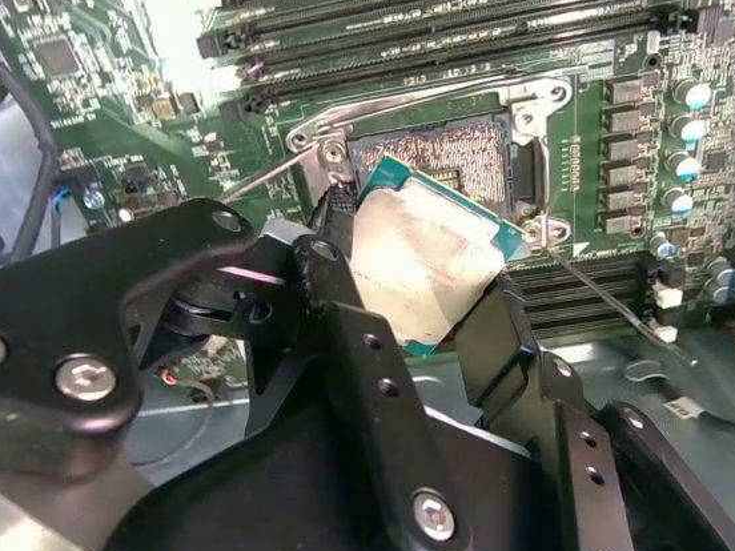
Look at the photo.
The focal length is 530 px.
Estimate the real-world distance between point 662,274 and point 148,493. Roughly 0.206 m.
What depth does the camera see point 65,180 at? About 0.197 m from the camera.
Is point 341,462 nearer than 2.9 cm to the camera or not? No
